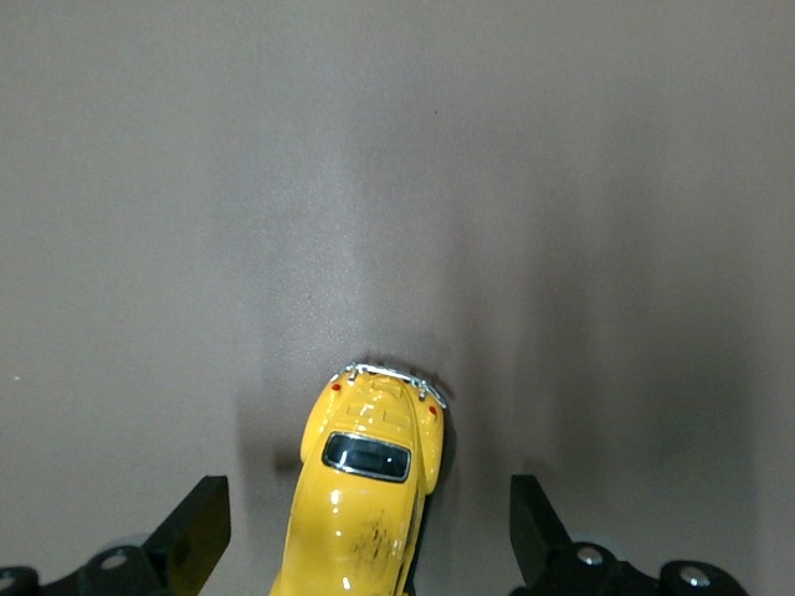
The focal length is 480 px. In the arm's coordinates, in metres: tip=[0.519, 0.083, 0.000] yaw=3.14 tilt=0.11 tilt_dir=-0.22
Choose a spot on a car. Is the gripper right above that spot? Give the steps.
Car: pixel (373, 428)
Spot straight below the gripper: (371, 485)
Gap right in the image ≈ 0.004 m
Gap up in the image ≈ 0.026 m
Image right, in the arm's axes = (cos(yaw), sin(yaw)) = (cos(3.14), sin(3.14)) = (-1.000, 0.002)
Image up, in the arm's axes = (-sin(yaw), cos(yaw)) = (-0.002, -1.000)
Move = gap right × image right + gap up × image up = 0.004 × (-1.000, 0.002) + 0.026 × (-0.002, -1.000) = (-0.004, -0.026) m
Target = tip + move = (0.519, 0.083) + (-0.004, -0.026) = (0.515, 0.057) m
Length of the move = √((-0.004)² + (-0.026)²) = 0.026 m
Lined up (within 0.02 m)? 0.026 ≥ 0.02, so no
